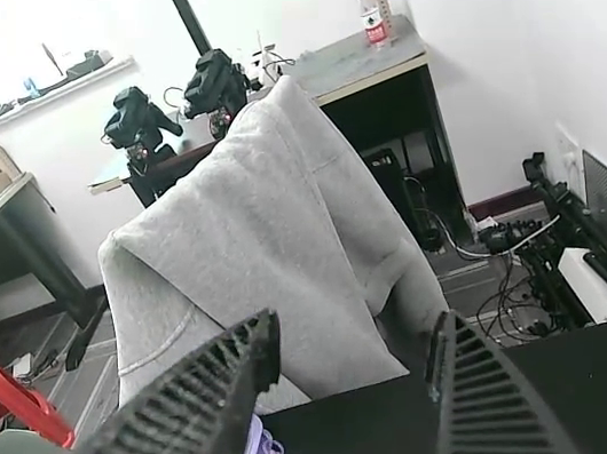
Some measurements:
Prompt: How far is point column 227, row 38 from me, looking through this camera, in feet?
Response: Maybe 6.2 feet.

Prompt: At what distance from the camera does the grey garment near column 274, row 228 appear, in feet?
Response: It's roughly 1.8 feet from the lens.

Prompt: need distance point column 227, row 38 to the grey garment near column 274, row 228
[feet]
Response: The distance is about 5.1 feet.

